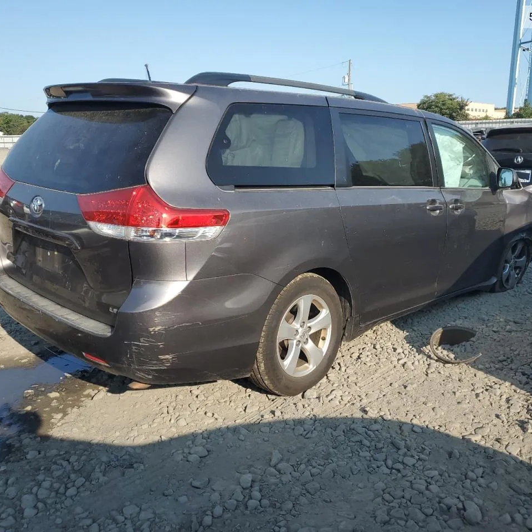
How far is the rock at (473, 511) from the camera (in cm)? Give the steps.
Opposite edges: (472, 501), (472, 525)
Actual size ≈ 10.5 cm
Size in the image = 525 − 501 = 24 px
Focal length ≈ 540 px
Distance = focal length × actual size / size in the image = 540 × 10.5 / 24 = 236.2 cm
